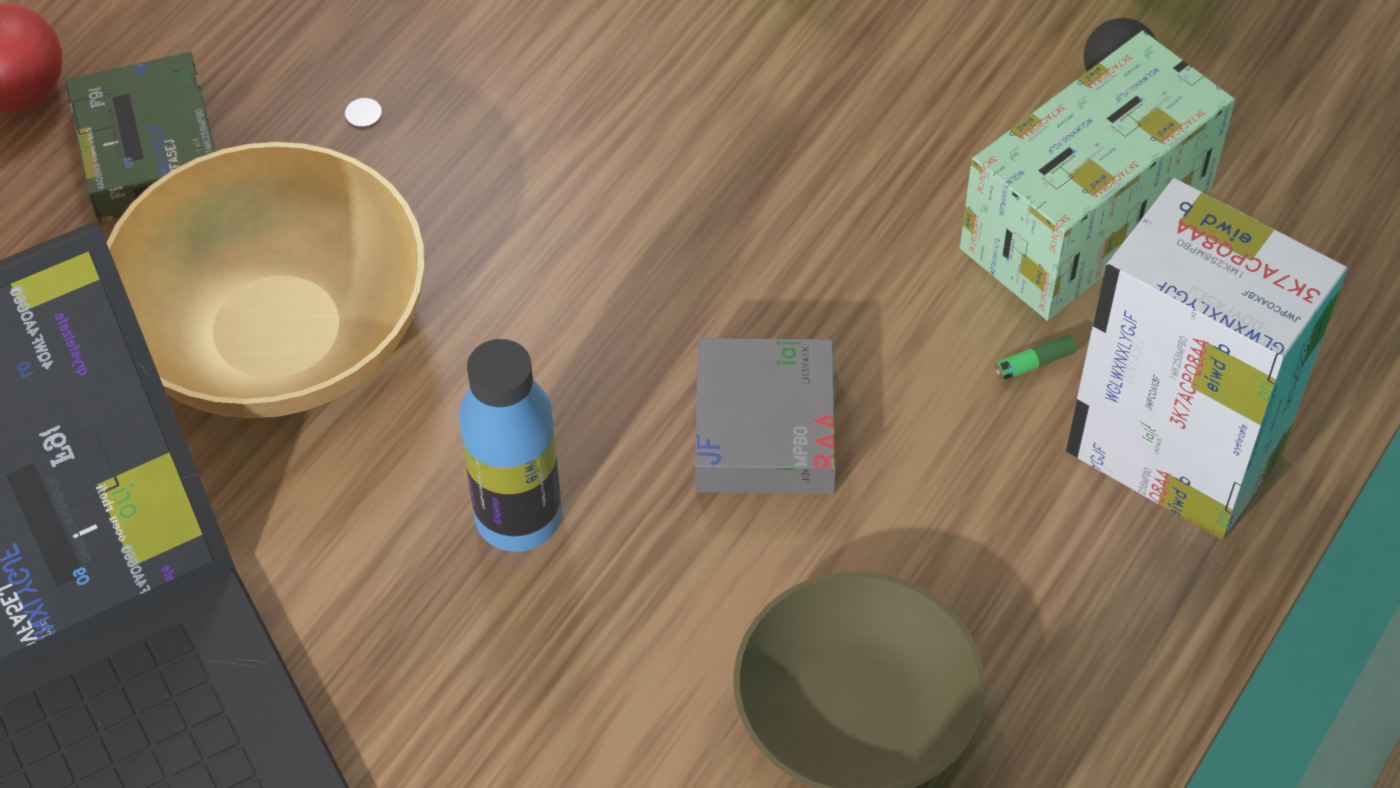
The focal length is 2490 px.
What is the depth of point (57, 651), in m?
1.211
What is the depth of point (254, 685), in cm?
120.0
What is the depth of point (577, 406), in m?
1.303
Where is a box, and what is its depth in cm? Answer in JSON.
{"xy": [1200, 355], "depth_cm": 115.6}
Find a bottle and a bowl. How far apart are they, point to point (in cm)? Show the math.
Bottle: at (509, 448), depth ≈ 117.6 cm
Bowl: at (859, 682), depth ≈ 120.8 cm
Offset across the image ≈ 20.3 cm
Depth offset = 120.8 − 117.6 = 3.2 cm
Distance = √(offset across the image² + depth offset²) = √(20.3² + 3.2²) = 20.6 cm
